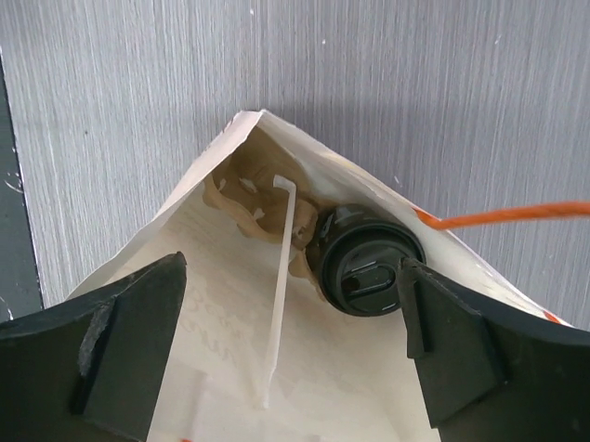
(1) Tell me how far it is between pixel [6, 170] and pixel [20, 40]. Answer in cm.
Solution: 11.6
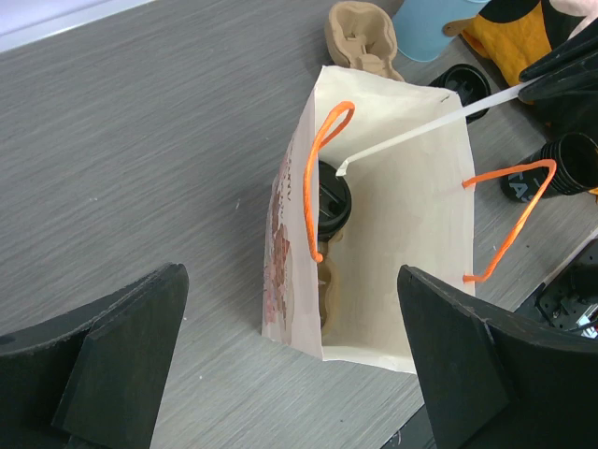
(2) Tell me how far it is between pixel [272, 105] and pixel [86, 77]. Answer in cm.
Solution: 25.5
